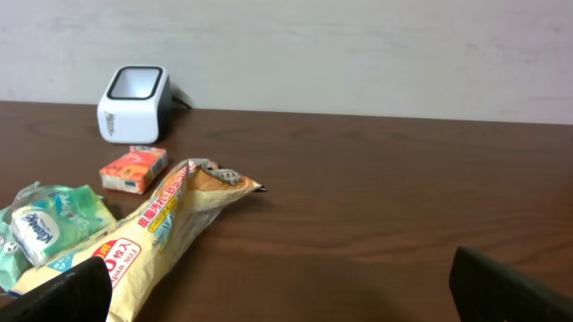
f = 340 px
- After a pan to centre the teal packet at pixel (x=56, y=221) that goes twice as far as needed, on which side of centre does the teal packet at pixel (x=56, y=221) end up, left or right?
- Right.
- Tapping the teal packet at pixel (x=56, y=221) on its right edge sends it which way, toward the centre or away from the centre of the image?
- Away from the centre.
